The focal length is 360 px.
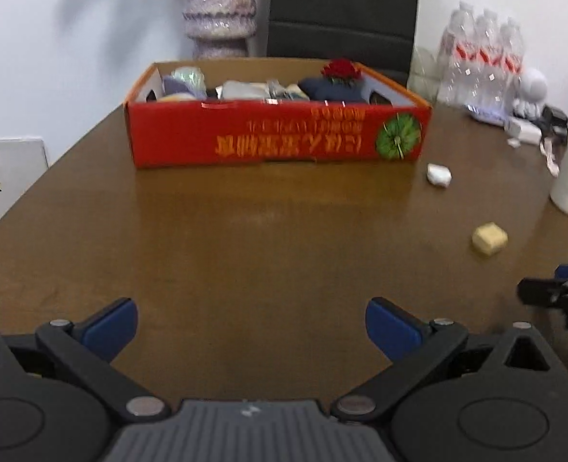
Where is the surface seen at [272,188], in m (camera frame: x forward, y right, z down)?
(0.336, -0.010, -0.040)

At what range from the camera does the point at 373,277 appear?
250 millimetres

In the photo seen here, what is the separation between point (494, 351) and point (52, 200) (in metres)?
0.355

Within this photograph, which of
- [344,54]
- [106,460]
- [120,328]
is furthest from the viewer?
[344,54]

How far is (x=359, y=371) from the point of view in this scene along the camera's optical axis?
18.9 centimetres

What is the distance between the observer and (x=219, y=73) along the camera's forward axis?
19.87 inches

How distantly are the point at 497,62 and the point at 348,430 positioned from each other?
2.598 feet

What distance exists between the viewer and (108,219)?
0.913 ft

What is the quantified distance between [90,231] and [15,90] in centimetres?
75.7

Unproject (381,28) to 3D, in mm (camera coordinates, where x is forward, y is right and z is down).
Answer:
(527, 172, -338)

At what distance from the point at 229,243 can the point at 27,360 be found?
0.196 m

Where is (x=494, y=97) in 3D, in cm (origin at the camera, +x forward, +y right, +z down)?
(65.5, 46.9, -28.2)

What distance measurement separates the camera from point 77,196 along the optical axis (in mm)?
302

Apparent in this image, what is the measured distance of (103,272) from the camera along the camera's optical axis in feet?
0.755

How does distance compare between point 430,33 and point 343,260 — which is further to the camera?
point 430,33

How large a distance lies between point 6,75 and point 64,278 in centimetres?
81.7

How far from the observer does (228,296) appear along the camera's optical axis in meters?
0.227

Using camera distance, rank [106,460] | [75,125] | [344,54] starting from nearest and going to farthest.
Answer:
[106,460]
[344,54]
[75,125]

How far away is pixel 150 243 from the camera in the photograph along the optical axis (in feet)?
0.851

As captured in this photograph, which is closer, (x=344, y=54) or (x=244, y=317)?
(x=244, y=317)

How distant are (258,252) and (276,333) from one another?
73mm

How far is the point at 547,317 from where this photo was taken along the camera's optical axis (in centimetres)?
22.1

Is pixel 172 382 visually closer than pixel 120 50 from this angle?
Yes
